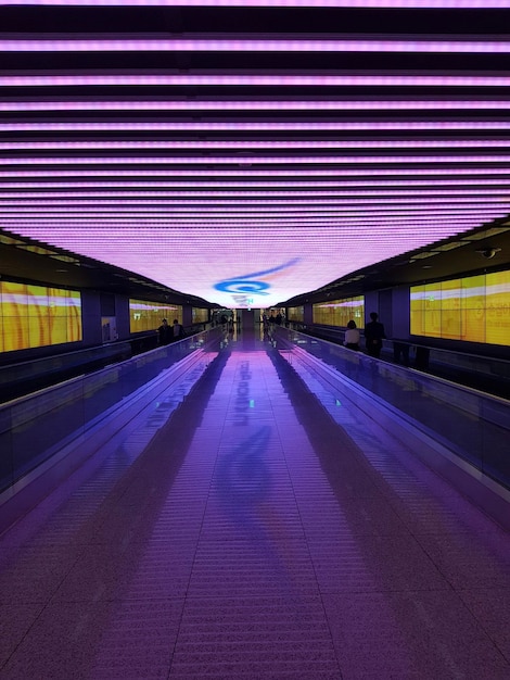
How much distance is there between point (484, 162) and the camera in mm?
5133

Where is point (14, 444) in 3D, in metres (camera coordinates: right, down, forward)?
(-2.20, 0.96, 4.14)

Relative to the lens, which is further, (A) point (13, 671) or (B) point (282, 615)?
(B) point (282, 615)

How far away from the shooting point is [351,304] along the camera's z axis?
36125 mm

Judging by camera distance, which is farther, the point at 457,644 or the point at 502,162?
the point at 502,162

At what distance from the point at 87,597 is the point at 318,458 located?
10.8ft

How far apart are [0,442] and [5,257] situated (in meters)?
8.23

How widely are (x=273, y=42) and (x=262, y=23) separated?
133 millimetres

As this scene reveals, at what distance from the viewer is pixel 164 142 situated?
14.8 ft

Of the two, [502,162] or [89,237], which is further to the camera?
[89,237]

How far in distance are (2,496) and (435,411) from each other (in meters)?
4.68

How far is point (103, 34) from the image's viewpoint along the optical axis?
9.36 ft

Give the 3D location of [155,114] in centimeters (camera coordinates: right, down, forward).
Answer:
(-87, -196, 395)

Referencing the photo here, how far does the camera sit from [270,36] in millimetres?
2875

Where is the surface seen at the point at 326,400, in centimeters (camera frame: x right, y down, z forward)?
(149, 127, 952)

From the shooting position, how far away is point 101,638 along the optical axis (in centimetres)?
244

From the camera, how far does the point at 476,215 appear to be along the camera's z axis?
24.3ft

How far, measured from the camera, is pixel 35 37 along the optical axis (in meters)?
2.84

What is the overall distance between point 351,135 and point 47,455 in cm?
452

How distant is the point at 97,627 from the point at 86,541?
1.09 m

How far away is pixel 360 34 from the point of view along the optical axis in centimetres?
288

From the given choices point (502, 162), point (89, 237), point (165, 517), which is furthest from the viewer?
point (89, 237)

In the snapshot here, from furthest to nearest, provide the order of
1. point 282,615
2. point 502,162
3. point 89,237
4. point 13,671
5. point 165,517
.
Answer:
point 89,237, point 502,162, point 165,517, point 282,615, point 13,671
